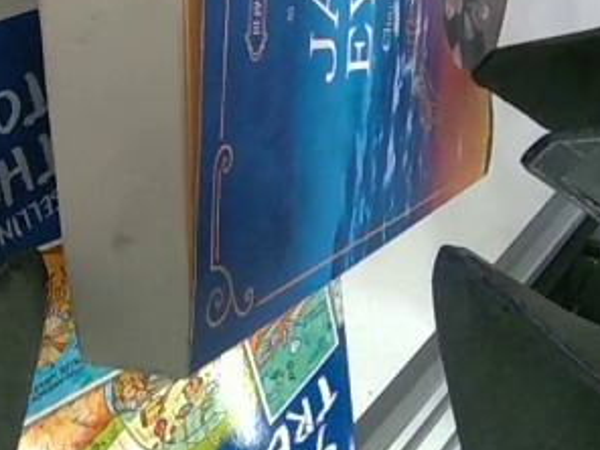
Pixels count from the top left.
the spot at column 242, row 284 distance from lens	6 inches
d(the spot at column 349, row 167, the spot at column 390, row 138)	1 inch
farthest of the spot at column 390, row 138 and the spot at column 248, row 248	the spot at column 390, row 138
